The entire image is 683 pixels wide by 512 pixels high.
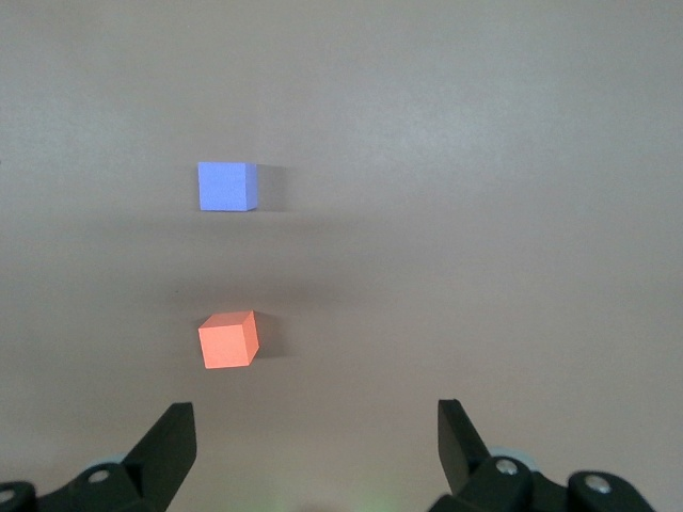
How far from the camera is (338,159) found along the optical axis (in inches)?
22.19

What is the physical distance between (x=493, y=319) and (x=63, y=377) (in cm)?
67.7

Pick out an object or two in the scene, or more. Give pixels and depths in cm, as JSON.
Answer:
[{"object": "purple block", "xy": [226, 188], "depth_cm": 51.6}, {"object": "orange block", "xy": [226, 340], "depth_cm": 56.3}]

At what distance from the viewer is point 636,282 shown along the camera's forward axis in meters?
0.58

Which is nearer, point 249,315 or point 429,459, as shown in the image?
point 249,315

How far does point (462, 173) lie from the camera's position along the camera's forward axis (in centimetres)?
56.1

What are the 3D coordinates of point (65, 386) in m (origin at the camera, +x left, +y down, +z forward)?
(0.448, 0.208, 0.658)

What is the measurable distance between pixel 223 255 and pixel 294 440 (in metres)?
0.32

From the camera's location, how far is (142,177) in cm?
57.9

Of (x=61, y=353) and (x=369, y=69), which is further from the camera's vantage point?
(x=61, y=353)

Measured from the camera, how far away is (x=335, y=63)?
537 mm

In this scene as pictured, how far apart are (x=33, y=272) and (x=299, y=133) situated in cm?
45.4

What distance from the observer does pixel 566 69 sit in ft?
1.73

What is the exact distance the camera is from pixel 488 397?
63.2 cm

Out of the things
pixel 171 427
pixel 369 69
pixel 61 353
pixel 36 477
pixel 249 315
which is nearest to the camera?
pixel 171 427

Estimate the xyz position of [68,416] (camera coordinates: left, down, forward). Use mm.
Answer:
(451, 260, 669)

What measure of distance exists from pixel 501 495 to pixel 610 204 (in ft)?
1.93

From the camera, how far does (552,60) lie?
0.53 metres
